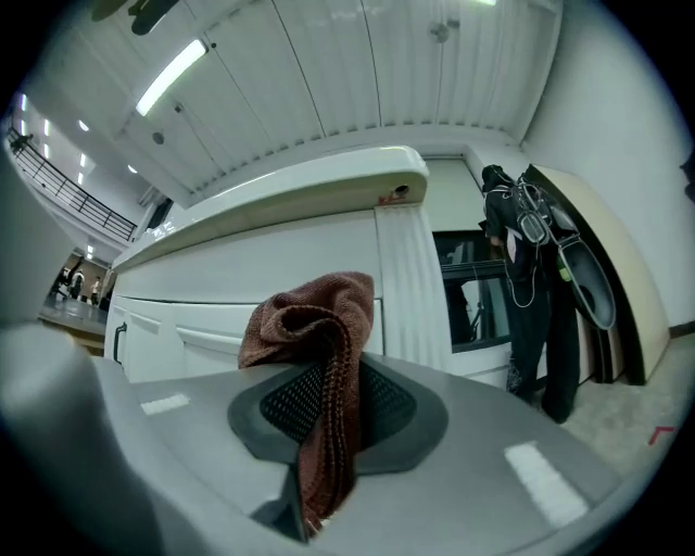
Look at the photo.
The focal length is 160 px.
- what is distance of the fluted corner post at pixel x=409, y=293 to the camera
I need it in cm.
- about 12.9 centimeters
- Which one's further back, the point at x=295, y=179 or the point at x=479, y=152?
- the point at x=479, y=152
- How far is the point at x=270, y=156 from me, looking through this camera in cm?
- about 202.6 centimeters
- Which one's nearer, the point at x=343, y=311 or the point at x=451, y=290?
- the point at x=343, y=311
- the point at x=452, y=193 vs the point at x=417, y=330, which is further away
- the point at x=452, y=193
